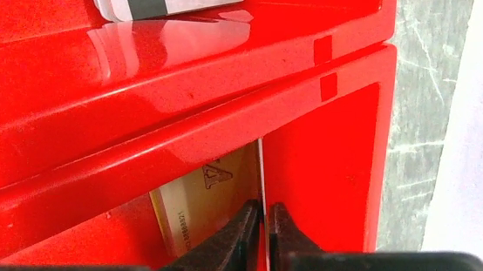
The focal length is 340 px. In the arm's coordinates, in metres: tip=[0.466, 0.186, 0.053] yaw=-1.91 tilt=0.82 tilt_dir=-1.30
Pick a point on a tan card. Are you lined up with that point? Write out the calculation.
Tan card: at (202, 196)
Where the gripper would land if it went straight down: (245, 187)
Gap right in the image ≈ -0.019 m
Gap up in the image ≈ 0.000 m
Image right, in the arm's axes = (cos(yaw), sin(yaw)) = (cos(-1.91), sin(-1.91)) = (-0.333, -0.943)
Image up, in the arm's axes = (-sin(yaw), cos(yaw)) = (0.943, -0.333)
Move = gap right · image right + gap up · image up = -0.019 · (-0.333, -0.943) + 0.000 · (0.943, -0.333) = (0.006, 0.018) m
Goal = tip + move = (0.466, 0.186) + (0.006, 0.018) = (0.472, 0.204) m
Length of the move = √(0.006² + 0.018²) = 0.019 m
Lined up (within 0.02 m)? 0.019 < 0.02, so yes
